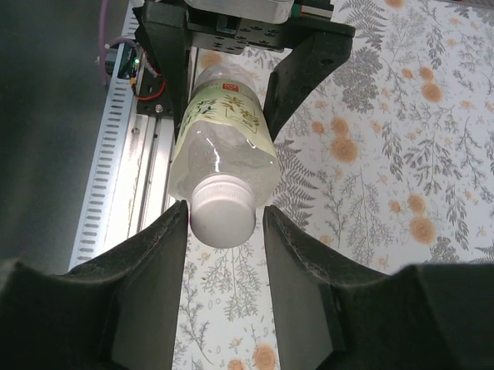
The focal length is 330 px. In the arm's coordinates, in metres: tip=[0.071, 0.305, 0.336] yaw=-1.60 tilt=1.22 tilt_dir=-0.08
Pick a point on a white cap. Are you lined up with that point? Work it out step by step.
White cap: at (222, 203)
Where the gripper would land if lowered straight down: (225, 211)
Offset right in the picture ≈ -0.002 m
Offset up in the picture ≈ 0.001 m
Picture right, in the arm's axes = (cos(yaw), sin(yaw)) = (cos(-1.60), sin(-1.60)) = (-0.029, -1.000)
Picture up, in the arm's axes = (-sin(yaw), cos(yaw)) = (1.000, -0.029)
Move = offset right × picture right + offset up × picture up = -0.002 × (-0.029, -1.000) + 0.001 × (1.000, -0.029) = (0.001, 0.002) m
New position = tip + move = (0.071, 0.305) + (0.001, 0.002) = (0.072, 0.307) m
Length of the move = √(0.001² + 0.002²) = 0.002 m
Lined up (within 0.02 m)? 0.002 < 0.02, so yes
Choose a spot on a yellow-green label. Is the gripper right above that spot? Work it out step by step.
Yellow-green label: at (224, 101)
Where the gripper would land if lowered straight down: (225, 211)
Offset right in the picture ≈ 0.003 m
Offset up in the picture ≈ 0.075 m
Picture right, in the arm's axes = (cos(yaw), sin(yaw)) = (cos(-1.60), sin(-1.60)) = (-0.029, -1.000)
Picture up, in the arm's axes = (-sin(yaw), cos(yaw)) = (1.000, -0.029)
Move = offset right × picture right + offset up × picture up = 0.003 × (-0.029, -1.000) + 0.075 × (1.000, -0.029) = (0.075, -0.005) m
New position = tip + move = (0.071, 0.305) + (0.075, -0.005) = (0.146, 0.300) m
Length of the move = √(0.075² + (-0.005)²) = 0.075 m
Lined up (within 0.02 m)? 0.075 ≥ 0.02, so no
